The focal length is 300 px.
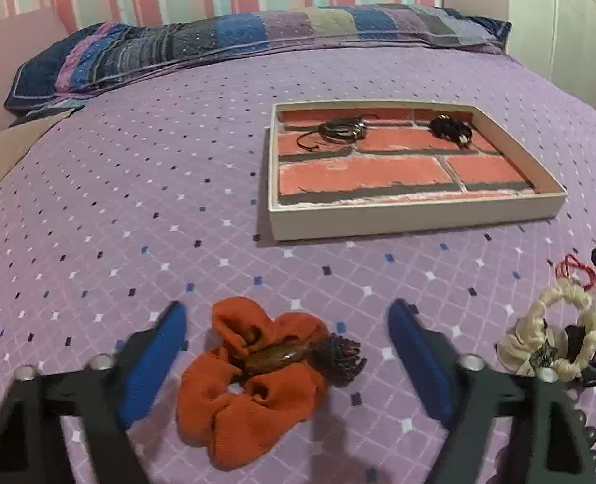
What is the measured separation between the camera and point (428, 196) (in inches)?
11.34

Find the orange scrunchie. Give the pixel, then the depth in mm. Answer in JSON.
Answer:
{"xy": [256, 391], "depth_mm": 137}

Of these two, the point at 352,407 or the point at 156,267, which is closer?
the point at 352,407

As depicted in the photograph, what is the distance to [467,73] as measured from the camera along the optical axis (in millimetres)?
654

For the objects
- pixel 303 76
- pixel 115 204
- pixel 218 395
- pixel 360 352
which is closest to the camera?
pixel 218 395

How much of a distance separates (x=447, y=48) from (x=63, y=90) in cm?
156.3

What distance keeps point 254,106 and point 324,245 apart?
0.35 m

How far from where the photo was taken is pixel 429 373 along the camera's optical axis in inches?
3.04

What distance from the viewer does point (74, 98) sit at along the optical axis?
0.78 metres

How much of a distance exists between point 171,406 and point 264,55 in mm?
978

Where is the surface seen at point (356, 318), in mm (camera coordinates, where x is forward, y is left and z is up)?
(200, -40, -53)

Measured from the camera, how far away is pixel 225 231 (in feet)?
0.89

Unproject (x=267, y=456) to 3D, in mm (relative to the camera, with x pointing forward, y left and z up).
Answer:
(136, 15, -122)

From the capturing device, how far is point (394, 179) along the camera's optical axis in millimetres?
309

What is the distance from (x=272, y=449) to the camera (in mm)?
139

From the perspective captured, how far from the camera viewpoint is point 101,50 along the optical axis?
0.82 metres

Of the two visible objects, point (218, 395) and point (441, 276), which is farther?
point (441, 276)
